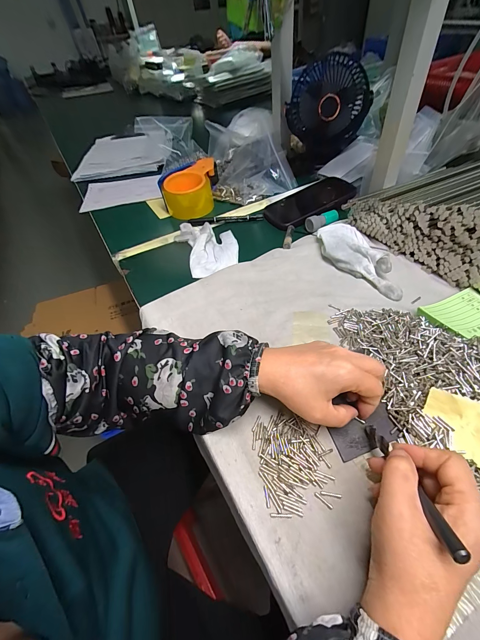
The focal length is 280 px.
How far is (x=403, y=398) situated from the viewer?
26.0 centimetres

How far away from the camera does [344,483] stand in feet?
0.748

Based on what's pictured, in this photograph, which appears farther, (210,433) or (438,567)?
(210,433)

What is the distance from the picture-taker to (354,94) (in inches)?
22.07

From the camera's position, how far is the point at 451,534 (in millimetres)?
144

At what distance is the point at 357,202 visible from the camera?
0.447 meters

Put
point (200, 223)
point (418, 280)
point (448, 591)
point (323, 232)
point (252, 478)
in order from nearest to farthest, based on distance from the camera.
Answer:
point (448, 591)
point (252, 478)
point (418, 280)
point (323, 232)
point (200, 223)

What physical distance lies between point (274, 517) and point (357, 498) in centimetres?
7.3

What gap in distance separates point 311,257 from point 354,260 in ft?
0.224

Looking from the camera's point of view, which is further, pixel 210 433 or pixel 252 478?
pixel 210 433

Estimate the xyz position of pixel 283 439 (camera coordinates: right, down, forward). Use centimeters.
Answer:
(4.3, 11.6, 25.7)

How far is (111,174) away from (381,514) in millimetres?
863

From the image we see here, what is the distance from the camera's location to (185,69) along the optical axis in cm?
145.3

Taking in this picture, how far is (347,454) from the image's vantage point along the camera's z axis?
24.2cm

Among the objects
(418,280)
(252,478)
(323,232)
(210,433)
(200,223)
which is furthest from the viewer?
(200,223)

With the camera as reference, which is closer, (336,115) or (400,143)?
(400,143)

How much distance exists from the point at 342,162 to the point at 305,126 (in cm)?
10.9

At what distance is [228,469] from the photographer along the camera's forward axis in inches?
9.73

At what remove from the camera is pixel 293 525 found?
0.212 metres

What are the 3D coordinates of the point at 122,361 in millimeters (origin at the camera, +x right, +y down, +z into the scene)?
(-112, 42, 280)

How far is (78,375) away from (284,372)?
18.7 centimetres

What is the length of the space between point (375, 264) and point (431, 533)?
0.330 m

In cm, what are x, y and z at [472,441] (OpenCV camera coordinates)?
(20.6, 10.8, 22.4)
